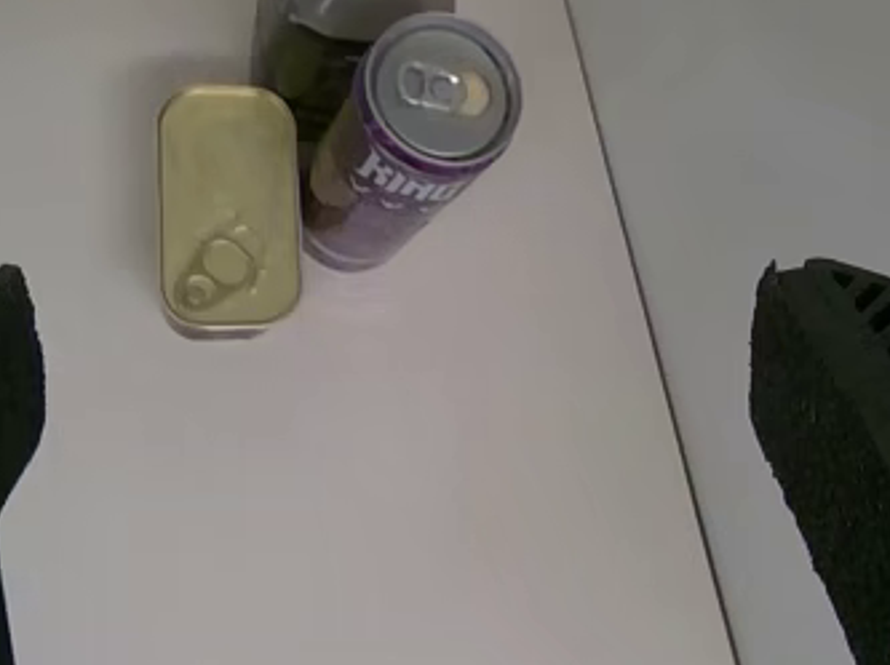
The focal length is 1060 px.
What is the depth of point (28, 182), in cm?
44.4
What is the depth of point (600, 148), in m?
0.540
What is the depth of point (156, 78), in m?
0.474
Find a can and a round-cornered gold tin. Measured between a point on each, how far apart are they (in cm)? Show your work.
Can: pixel (426, 121), depth ≈ 34.5 cm
Round-cornered gold tin: pixel (231, 140), depth ≈ 42.8 cm
Difference in the image plane ≈ 8.3 cm
Depth difference = 42.8 − 34.5 = 8.3 cm
Straight-line distance = √(difference in the image plane² + depth difference²) = √(8.3² + 8.3²) = 11.7 cm
